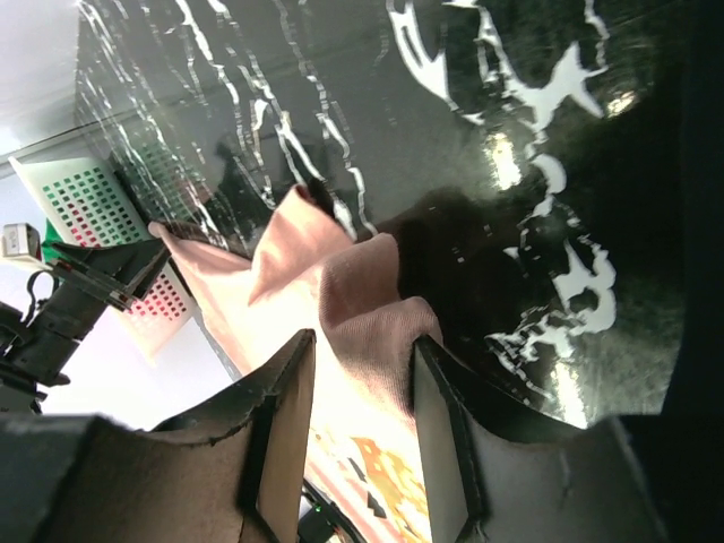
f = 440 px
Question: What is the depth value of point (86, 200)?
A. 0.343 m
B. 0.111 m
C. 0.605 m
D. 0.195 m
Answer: C

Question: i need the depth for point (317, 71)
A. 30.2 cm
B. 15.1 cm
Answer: B

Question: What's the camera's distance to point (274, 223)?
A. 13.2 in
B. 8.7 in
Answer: B

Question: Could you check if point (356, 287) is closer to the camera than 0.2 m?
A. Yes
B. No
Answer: A

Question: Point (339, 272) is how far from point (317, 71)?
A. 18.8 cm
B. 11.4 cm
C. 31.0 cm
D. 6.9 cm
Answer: D

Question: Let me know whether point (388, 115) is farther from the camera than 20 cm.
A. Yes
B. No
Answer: B

